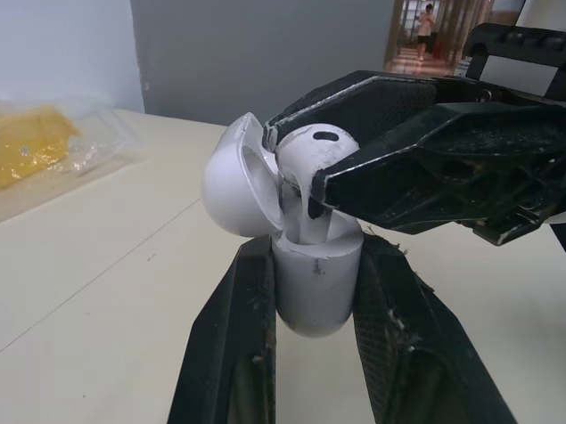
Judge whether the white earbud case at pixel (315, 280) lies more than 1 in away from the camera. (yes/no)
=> yes
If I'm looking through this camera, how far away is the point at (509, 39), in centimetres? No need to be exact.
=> The point at (509, 39) appears at a camera distance of 11 cm.
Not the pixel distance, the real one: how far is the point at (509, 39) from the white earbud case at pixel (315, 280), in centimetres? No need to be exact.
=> As the crow flies, the point at (509, 39) to the white earbud case at pixel (315, 280) is 10 cm.
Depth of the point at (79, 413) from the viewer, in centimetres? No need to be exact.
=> The z-distance from the camera to the point at (79, 413) is 19 cm.
